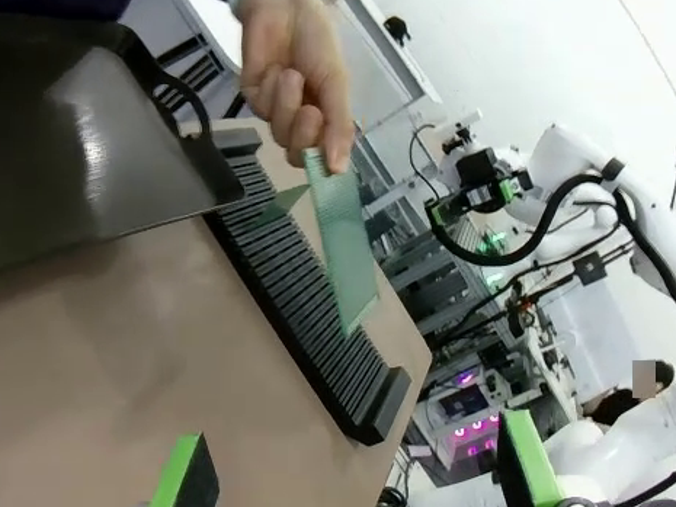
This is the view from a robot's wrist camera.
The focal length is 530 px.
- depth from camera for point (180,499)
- about 11.1 cm
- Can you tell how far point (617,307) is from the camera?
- about 231.8 cm
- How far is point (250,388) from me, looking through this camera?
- about 57.9 cm
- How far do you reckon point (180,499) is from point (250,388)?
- about 48.2 cm
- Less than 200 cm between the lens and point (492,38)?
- no
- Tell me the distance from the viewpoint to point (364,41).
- about 376.8 cm
